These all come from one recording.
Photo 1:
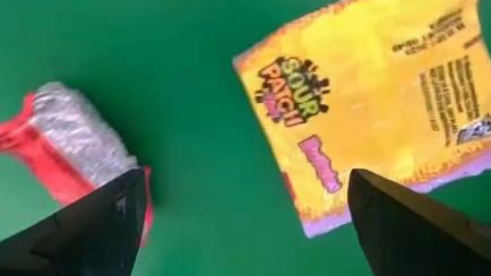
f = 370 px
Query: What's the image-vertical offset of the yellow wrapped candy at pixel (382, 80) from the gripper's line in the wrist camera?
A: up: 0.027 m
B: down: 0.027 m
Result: A
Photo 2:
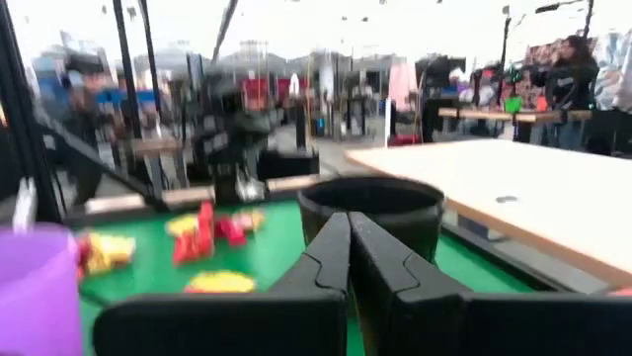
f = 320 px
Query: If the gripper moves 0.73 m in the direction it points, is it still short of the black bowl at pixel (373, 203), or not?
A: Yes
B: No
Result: B
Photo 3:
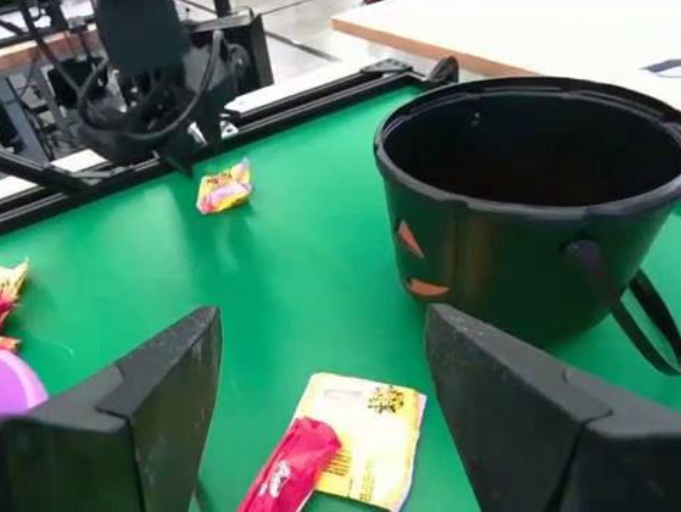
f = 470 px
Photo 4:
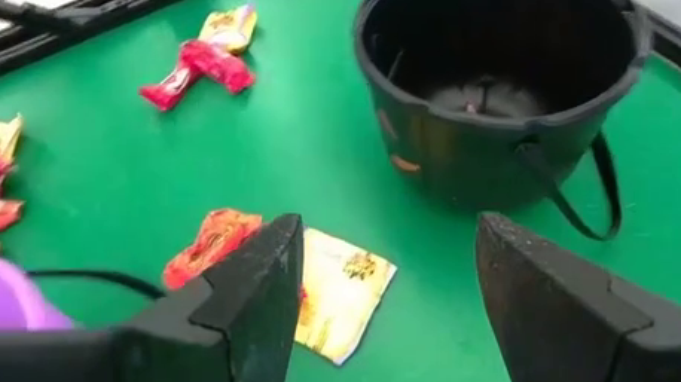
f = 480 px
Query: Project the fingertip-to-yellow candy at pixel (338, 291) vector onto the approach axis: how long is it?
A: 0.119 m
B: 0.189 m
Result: B
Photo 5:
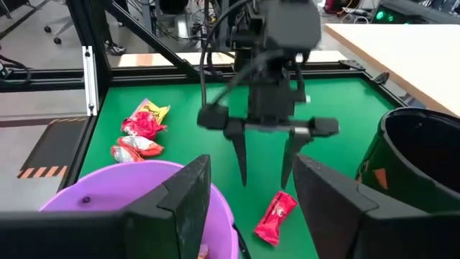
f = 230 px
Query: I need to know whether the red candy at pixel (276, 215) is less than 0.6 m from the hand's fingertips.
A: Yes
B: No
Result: A
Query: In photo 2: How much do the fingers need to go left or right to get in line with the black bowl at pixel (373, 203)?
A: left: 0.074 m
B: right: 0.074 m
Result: B
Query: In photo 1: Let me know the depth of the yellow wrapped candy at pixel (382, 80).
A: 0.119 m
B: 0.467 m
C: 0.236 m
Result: A
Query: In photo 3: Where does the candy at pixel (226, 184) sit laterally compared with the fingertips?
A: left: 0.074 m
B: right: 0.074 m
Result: A
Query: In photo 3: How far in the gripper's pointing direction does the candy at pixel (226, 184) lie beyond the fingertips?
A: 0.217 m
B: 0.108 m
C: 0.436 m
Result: C
